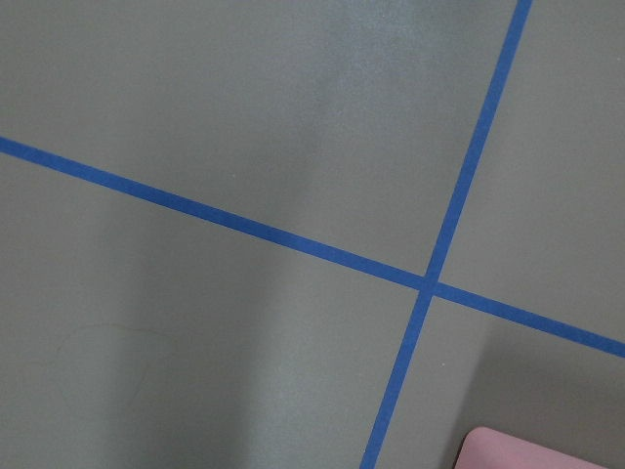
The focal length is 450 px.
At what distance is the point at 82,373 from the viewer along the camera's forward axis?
0.311 metres

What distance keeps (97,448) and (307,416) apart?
0.147 metres

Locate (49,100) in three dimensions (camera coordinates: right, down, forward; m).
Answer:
(-0.180, -0.090, 0.306)

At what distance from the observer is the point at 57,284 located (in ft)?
1.014

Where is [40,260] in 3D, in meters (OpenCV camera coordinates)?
(-0.187, 0.019, 0.308)

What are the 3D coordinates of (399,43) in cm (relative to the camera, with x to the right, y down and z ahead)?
(5.9, -13.0, 30.9)

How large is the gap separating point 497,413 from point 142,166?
300 millimetres

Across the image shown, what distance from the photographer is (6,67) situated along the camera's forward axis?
305 millimetres

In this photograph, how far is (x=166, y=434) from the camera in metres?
0.313

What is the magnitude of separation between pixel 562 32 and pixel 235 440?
1.187 ft

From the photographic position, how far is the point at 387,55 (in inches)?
12.18

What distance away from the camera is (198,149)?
1.012 ft

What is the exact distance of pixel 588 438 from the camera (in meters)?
0.318

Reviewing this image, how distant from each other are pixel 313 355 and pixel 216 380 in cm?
7.0

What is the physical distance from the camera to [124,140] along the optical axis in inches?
12.10

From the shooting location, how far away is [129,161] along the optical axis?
1.010ft

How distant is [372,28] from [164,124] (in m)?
0.156

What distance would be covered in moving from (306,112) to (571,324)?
237mm
